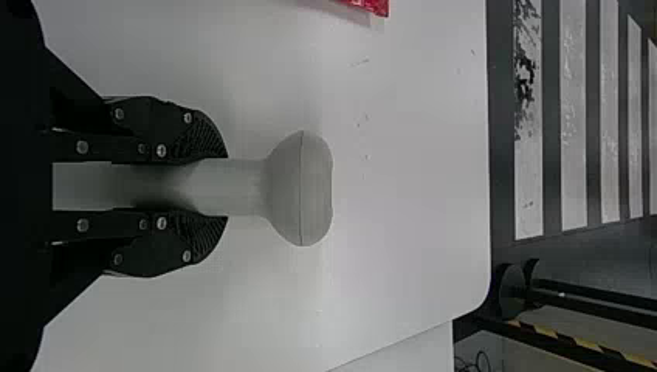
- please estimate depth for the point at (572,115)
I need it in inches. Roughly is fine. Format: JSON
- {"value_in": 105}
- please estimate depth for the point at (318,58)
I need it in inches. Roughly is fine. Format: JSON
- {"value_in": 11}
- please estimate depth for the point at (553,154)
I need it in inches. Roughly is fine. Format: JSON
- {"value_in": 96}
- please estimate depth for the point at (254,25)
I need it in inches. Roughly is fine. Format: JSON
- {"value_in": 10}
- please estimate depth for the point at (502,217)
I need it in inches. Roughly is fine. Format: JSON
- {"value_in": 78}
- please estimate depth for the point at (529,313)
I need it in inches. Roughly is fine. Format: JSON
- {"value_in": 79}
